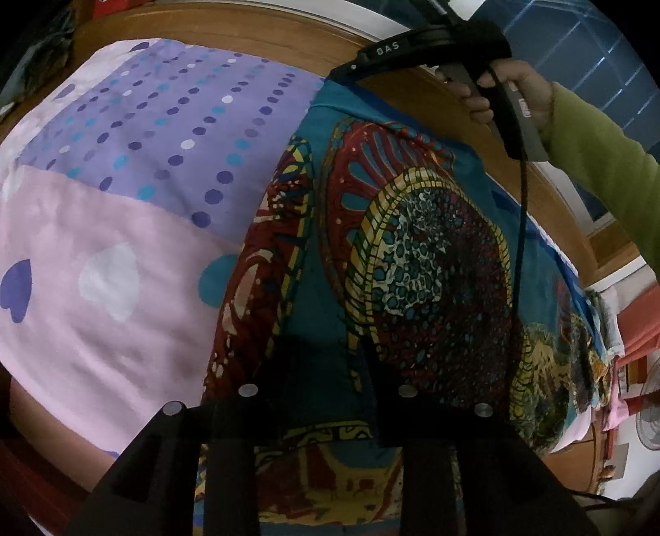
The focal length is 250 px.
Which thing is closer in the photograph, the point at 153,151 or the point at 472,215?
the point at 153,151

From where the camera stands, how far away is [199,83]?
18.8cm

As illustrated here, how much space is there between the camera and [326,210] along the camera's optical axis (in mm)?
150

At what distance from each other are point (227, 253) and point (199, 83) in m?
0.218

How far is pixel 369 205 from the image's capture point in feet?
0.549

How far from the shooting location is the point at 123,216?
0.125 m

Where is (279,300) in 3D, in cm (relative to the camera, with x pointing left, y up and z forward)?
(2.3, -1.0, 11.8)

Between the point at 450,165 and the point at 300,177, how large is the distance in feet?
0.650

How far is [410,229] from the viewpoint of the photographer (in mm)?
176

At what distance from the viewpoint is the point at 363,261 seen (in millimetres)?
151

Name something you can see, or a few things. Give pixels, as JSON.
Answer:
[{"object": "fan", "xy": [649, 417]}]

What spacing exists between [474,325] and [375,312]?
9.6 cm

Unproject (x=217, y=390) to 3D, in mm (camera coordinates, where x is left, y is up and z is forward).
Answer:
(48, -48, 94)

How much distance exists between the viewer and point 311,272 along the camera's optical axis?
0.440 feet

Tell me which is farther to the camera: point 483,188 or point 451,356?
point 483,188

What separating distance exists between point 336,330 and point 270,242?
2.19 inches

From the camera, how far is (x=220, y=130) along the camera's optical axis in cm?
17.8

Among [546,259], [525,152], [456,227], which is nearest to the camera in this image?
[525,152]
